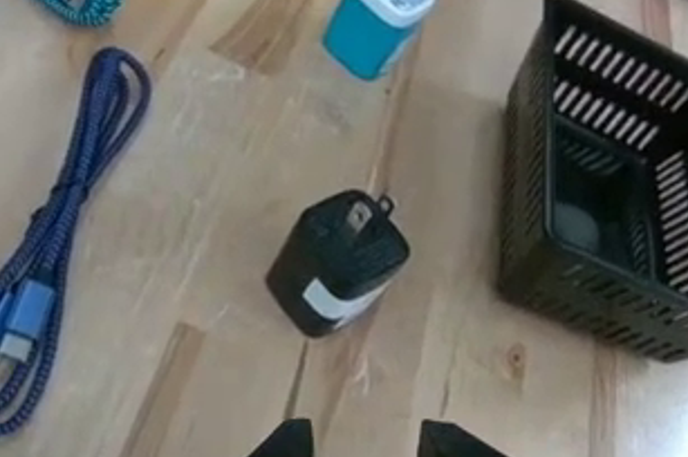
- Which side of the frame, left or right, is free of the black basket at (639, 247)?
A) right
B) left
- B
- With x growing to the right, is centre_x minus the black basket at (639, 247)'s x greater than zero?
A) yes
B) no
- B
